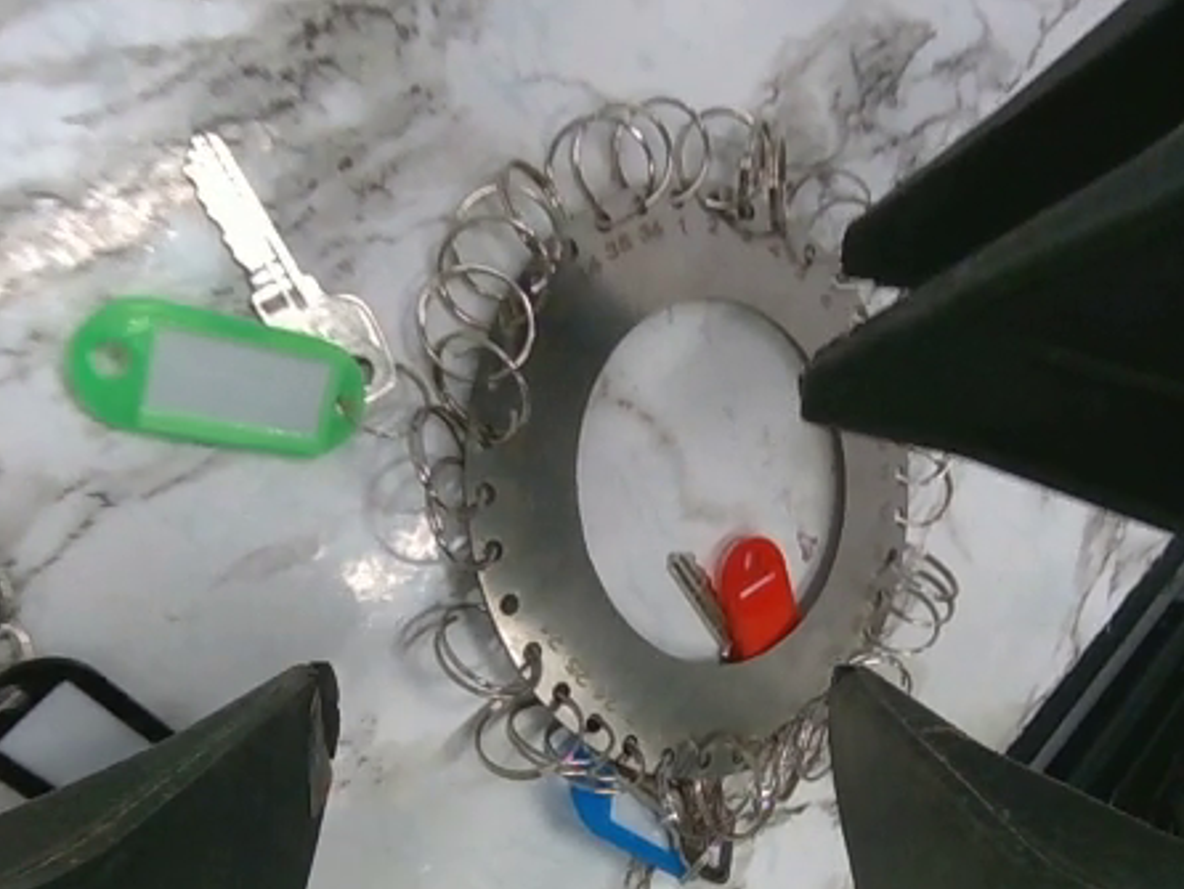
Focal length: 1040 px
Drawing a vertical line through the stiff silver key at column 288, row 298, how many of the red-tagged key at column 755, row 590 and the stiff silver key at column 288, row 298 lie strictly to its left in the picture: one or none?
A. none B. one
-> A
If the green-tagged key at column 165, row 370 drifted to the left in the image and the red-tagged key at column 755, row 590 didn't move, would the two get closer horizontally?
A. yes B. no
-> B
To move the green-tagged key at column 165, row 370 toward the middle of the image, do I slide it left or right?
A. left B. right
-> B
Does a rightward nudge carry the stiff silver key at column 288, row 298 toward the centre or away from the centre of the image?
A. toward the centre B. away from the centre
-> A
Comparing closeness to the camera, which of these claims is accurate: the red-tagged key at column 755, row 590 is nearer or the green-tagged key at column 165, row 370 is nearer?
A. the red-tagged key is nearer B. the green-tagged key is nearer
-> B
